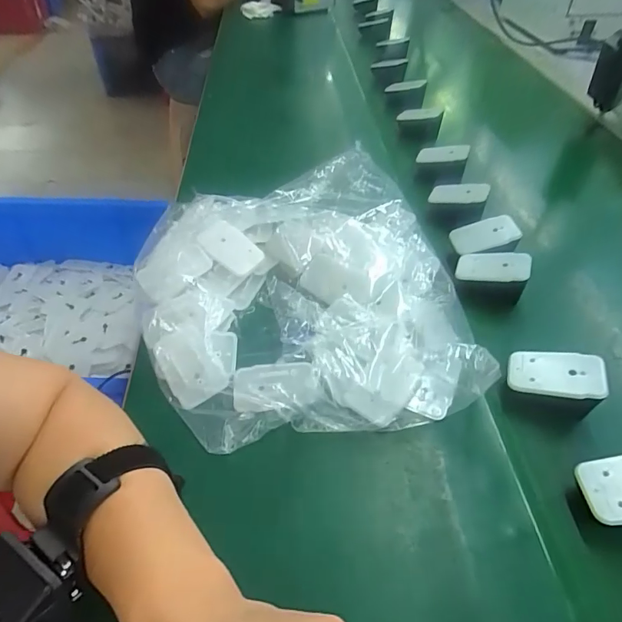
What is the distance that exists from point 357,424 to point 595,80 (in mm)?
684

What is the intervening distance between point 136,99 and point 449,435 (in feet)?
7.150

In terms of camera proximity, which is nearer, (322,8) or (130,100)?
(322,8)

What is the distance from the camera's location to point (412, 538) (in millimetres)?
290

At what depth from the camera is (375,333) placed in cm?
33.4

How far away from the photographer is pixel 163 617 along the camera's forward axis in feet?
0.636

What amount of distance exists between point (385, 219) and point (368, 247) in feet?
0.135

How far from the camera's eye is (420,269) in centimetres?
43.6

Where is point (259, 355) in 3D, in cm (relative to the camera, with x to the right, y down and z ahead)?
(-4.6, 4.0, 39.5)

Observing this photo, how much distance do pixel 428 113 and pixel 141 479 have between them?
624 mm

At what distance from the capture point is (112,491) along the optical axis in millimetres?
247

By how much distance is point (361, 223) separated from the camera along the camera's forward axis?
0.460 metres

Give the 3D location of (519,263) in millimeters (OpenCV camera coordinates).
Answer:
(200, -45, 424)

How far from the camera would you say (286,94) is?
3.503ft

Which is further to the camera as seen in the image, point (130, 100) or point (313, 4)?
point (130, 100)

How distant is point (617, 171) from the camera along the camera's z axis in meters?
0.681

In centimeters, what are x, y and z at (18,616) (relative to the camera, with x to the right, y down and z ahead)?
(-14.0, 14.6, 21.1)

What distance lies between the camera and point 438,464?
1.057 feet

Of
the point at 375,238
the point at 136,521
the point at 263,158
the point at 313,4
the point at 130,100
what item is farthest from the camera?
the point at 130,100

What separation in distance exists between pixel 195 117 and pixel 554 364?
54.71 inches

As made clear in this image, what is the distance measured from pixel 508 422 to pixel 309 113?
3.104ft

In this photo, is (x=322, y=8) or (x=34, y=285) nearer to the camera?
(x=34, y=285)

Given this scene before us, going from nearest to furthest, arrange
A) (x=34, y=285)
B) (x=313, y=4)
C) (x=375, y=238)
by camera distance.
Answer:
(x=375, y=238) < (x=34, y=285) < (x=313, y=4)
